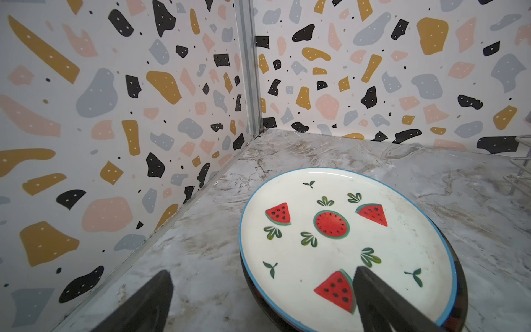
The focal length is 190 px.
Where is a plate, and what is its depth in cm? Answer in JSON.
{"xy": [325, 222], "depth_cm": 22.3}
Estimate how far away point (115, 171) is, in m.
0.27
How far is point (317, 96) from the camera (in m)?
0.47
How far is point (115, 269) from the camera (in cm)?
28.8
